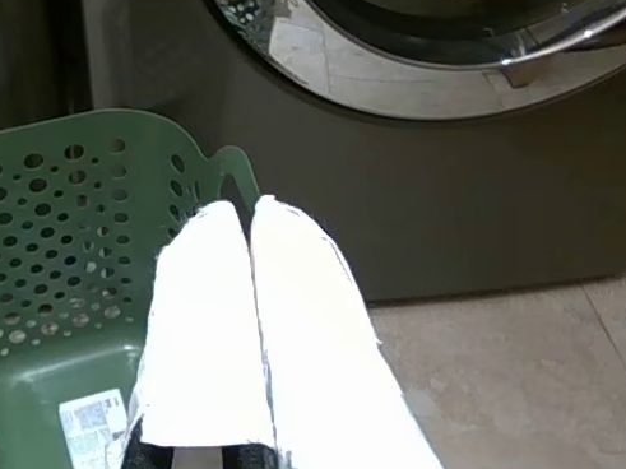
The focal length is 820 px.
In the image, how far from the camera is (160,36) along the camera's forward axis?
70.4cm

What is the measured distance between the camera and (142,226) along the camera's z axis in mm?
834

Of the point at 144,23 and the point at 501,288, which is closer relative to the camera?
the point at 144,23

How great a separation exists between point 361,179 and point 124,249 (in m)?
0.257

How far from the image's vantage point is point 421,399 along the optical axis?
0.950m

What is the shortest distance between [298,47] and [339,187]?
189mm

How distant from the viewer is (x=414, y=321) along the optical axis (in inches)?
40.16

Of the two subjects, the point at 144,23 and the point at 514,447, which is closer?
the point at 144,23

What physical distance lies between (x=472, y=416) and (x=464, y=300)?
6.49 inches

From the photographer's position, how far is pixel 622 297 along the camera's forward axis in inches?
42.67

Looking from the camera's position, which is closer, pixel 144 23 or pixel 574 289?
pixel 144 23

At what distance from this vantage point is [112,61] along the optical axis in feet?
2.348

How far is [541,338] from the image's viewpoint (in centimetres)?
102.8

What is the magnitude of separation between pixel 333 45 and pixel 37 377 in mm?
487

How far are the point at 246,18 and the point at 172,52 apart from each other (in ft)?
0.240

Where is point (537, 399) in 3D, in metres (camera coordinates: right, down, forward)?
(0.243, 0.185, 0.968)

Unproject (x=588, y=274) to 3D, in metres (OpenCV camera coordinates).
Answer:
(0.324, 0.049, 1.064)

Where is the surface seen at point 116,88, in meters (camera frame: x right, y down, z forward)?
(-0.182, -0.134, 0.738)

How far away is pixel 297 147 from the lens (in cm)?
81.8

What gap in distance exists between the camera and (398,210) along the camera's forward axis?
2.974 feet

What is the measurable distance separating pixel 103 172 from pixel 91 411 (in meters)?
0.274
